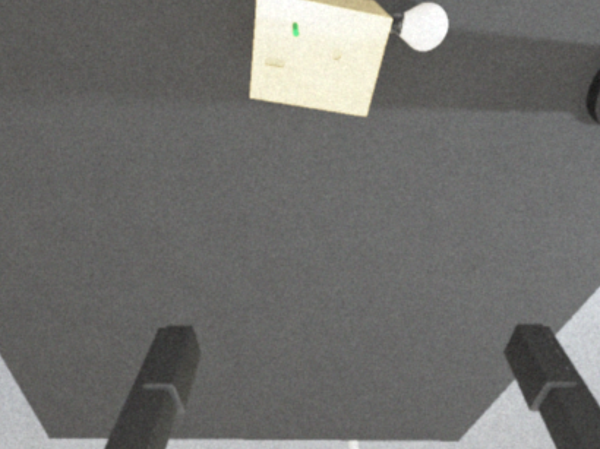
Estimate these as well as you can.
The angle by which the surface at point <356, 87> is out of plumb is 90°.
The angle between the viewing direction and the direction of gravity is 37°.
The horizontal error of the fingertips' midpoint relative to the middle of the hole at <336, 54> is 2 cm.
